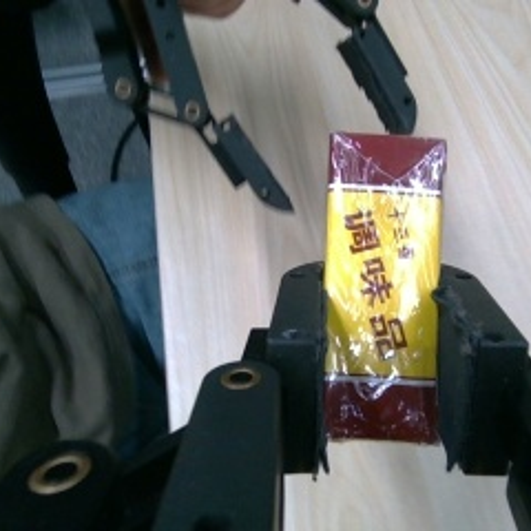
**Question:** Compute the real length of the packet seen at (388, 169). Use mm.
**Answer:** Approximately 59 mm

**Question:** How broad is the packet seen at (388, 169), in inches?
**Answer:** Approximately 0.8 in

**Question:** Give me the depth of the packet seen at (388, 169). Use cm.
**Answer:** Approximately 9.6 cm

